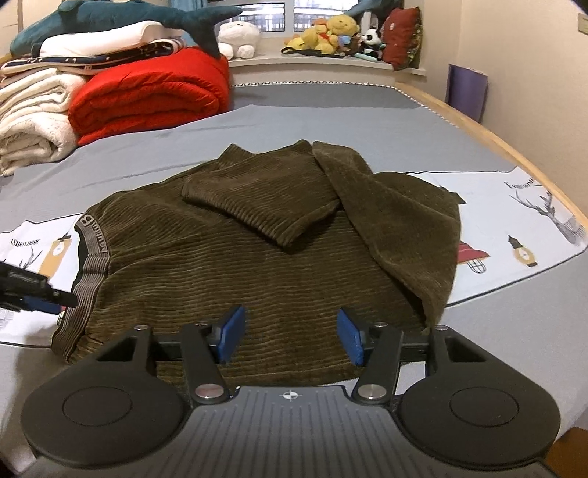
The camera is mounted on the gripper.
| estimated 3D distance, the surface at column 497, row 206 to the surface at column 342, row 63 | 115 cm. |
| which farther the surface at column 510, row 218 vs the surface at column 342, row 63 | The surface at column 342, row 63. |
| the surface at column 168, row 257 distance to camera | 37 cm. |
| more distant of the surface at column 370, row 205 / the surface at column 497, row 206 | The surface at column 497, row 206. |
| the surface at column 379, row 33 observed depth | 117 cm. |
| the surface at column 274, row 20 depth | 162 cm. |
